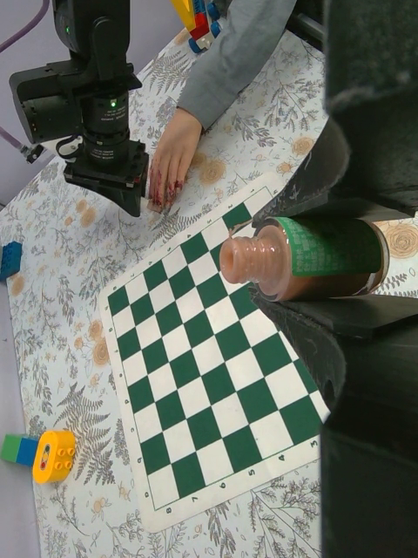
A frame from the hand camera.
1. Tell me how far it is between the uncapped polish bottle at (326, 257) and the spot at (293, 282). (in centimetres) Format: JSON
{"value_cm": 1.2}
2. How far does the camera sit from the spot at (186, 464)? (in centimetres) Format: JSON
{"value_cm": 43.9}
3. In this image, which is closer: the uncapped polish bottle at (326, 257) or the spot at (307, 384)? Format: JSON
{"value": "uncapped polish bottle at (326, 257)"}
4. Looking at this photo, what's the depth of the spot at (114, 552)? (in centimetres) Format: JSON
{"value_cm": 45.5}
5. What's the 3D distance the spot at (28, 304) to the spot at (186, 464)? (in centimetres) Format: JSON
{"value_cm": 43.4}
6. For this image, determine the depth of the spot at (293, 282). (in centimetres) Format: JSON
{"value_cm": 10.7}
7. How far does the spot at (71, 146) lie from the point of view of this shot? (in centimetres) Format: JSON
{"value_cm": 47.9}
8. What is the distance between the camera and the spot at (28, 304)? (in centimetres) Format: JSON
{"value_cm": 69.6}
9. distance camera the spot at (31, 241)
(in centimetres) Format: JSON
{"value_cm": 76.2}
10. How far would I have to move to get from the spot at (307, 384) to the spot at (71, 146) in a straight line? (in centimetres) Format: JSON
{"value_cm": 40.8}
